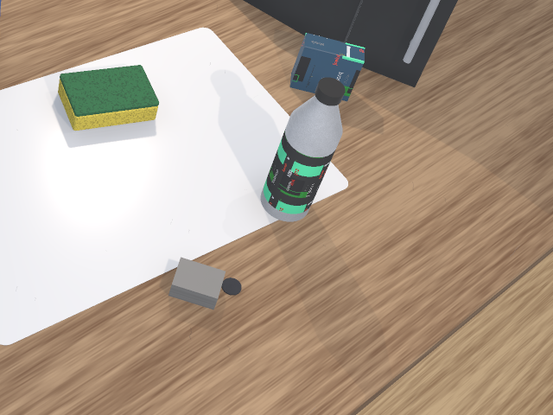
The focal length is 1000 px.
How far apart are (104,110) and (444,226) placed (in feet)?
1.44

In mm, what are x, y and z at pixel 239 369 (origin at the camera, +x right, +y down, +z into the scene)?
(-38, 169, 1043)

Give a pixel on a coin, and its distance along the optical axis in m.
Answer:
(232, 286), 1.105 m

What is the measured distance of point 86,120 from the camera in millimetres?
1185

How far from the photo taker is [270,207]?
117.9 cm

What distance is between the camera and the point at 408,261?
3.927 feet

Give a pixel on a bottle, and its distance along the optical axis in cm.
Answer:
(304, 153), 109.9 cm

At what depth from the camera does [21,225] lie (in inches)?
42.82

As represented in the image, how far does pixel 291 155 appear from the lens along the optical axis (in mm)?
1111

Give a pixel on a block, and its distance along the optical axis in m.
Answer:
(197, 284), 1.072 m

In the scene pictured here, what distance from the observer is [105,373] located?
100.1 centimetres

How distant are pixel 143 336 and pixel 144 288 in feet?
0.20

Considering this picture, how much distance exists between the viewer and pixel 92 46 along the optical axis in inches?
50.89

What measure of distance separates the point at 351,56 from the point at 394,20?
88mm

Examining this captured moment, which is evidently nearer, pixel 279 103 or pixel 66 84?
pixel 66 84

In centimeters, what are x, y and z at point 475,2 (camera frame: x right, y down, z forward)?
(31.2, -32.1, 157.3)

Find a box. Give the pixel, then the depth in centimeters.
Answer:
[327,63], 130.1 centimeters

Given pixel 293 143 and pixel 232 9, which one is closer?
pixel 293 143

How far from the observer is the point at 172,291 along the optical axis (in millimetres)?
1072

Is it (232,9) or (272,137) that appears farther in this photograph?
(232,9)

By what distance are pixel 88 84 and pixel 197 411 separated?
1.419ft
